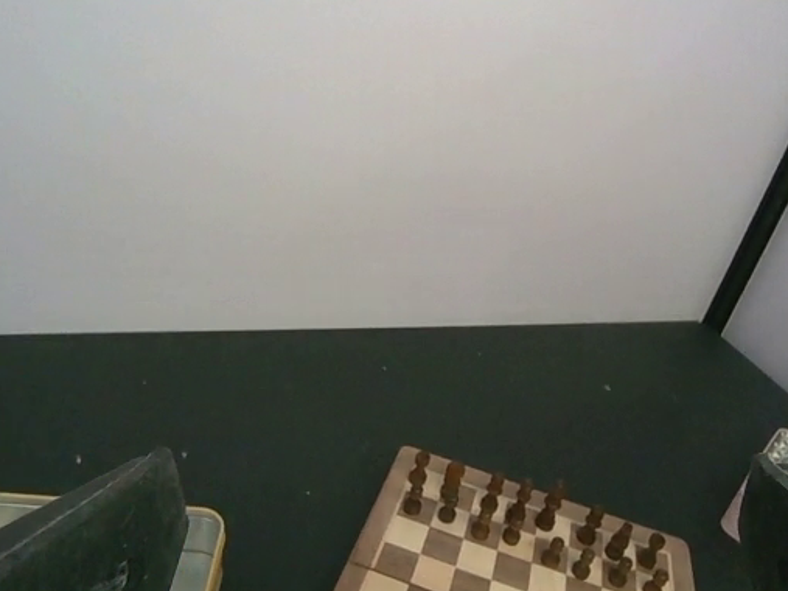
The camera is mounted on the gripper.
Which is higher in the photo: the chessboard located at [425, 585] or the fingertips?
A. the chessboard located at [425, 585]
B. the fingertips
B.
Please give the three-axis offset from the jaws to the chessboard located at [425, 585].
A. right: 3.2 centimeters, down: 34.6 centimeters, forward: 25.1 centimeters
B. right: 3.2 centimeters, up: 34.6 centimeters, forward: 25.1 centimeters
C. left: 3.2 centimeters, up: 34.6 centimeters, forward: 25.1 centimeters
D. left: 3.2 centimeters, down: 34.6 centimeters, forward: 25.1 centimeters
D.
